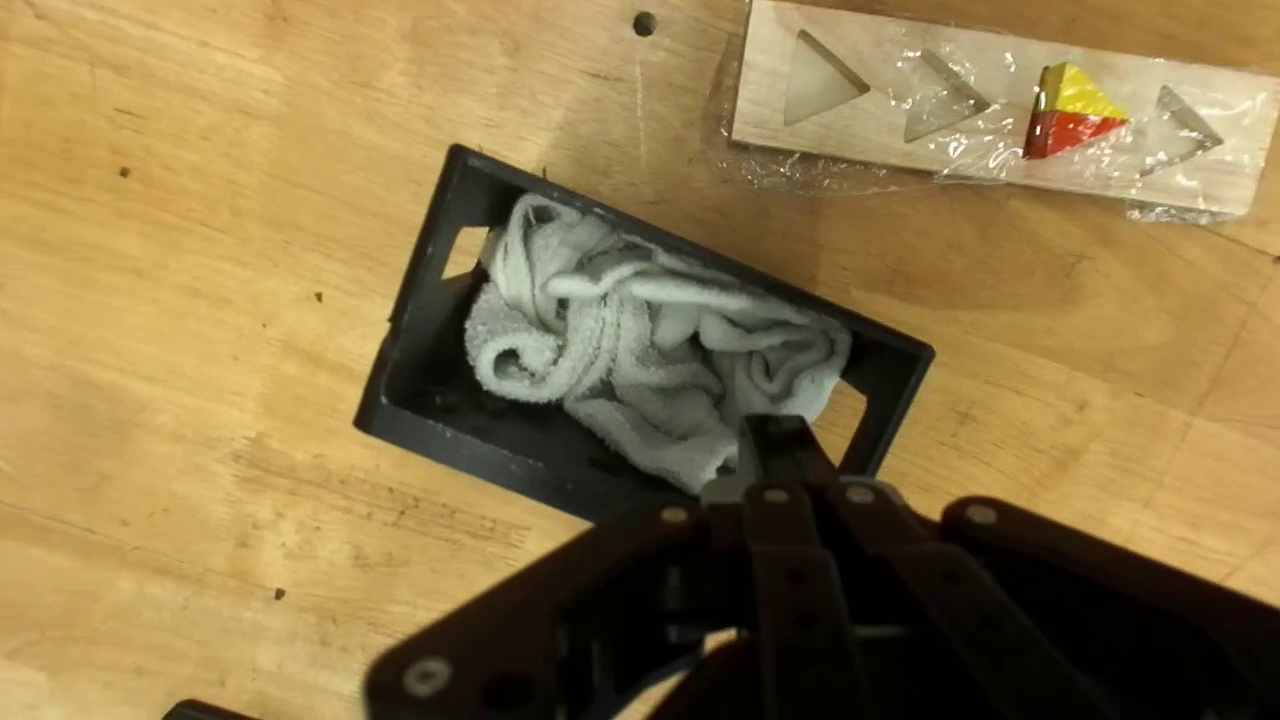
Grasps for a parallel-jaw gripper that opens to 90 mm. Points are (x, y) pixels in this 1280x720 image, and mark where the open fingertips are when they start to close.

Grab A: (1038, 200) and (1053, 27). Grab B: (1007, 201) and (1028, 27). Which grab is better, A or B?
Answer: A

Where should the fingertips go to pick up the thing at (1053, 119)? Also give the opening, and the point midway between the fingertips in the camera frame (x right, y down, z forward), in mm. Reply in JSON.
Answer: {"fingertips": [[1030, 181], [1088, 48]], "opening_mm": 52, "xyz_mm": [162, -96, 285]}

